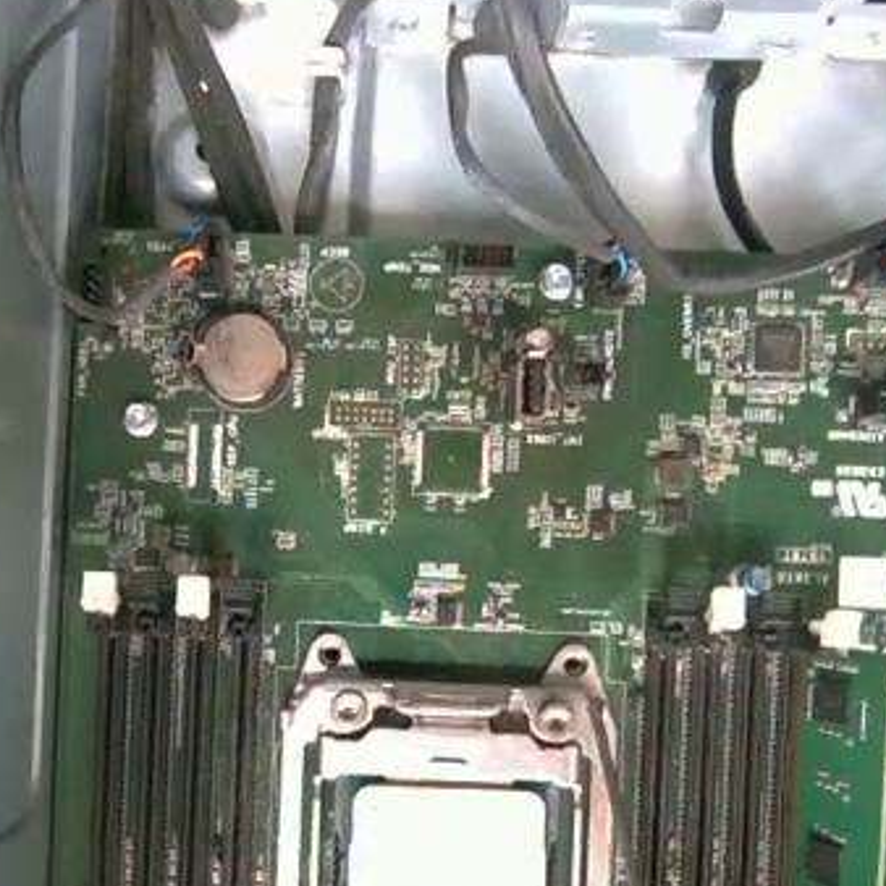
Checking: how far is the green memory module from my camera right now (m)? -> ~0.214 meters.
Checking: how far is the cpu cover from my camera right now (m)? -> ~0.233 meters.
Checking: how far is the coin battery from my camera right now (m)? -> ~0.235 meters.
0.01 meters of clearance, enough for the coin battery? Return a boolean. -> False
